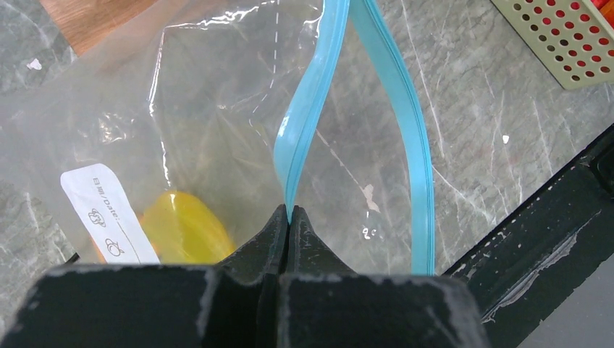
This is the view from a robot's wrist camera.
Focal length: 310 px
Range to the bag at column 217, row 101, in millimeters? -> 321
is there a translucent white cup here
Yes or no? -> no
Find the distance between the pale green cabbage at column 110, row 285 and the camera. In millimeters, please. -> no pale green cabbage visible
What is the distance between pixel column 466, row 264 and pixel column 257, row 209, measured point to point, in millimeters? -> 245
